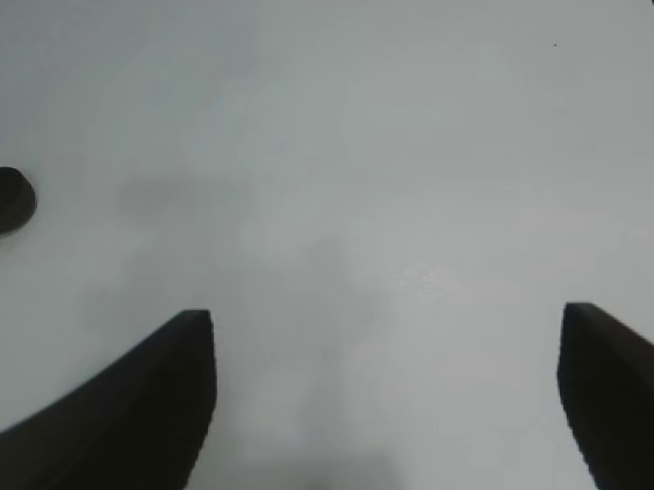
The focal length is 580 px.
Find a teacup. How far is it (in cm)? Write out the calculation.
Pixel: (14, 201)
Edge pixels: (18, 171), (18, 229)
Size in pixels = 229 - 171 = 58 px
Physical size ≈ 4.1 cm
Distance = focal length * physical size / size in pixels = 580 * 4.1 / 58 = 41.0 cm
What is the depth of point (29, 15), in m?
0.564
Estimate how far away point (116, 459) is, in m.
0.080
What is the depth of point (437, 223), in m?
0.414
